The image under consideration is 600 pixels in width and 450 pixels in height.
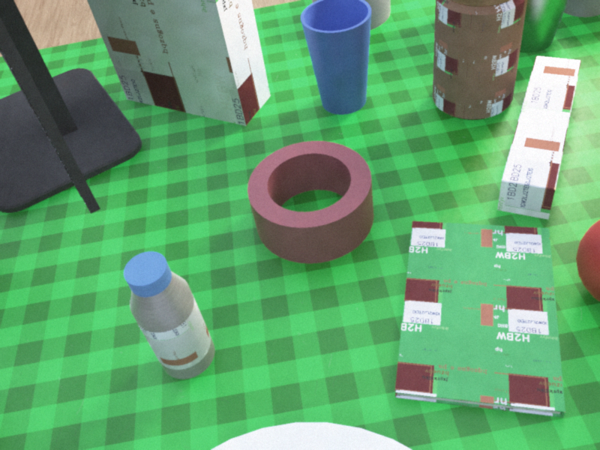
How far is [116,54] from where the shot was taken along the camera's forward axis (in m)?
0.720

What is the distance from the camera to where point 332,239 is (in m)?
0.539

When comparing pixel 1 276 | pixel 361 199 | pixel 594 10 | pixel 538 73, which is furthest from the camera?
pixel 594 10

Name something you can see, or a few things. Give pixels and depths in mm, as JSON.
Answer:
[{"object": "bottle", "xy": [168, 316], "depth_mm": 438}, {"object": "cup", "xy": [339, 52], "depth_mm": 630}, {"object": "book", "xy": [481, 319], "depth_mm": 487}]

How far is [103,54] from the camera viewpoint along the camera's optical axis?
857 millimetres

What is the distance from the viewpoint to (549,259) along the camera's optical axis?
517 millimetres

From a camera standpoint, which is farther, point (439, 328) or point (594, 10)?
point (594, 10)

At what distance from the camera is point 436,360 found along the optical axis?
46.8cm

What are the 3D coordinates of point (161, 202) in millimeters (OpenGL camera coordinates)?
(-142, 23, -639)

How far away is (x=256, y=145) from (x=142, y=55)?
0.168 m

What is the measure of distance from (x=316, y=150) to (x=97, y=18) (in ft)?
1.001

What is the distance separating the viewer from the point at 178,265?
0.578 metres

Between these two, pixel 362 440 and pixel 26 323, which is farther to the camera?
pixel 26 323

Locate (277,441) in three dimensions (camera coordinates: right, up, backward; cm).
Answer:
(-1.6, -15.0, -43.1)

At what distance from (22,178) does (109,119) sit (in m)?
0.119

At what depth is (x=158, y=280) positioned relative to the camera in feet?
1.383

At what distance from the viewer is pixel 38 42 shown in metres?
2.535

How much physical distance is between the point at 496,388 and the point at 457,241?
0.140m
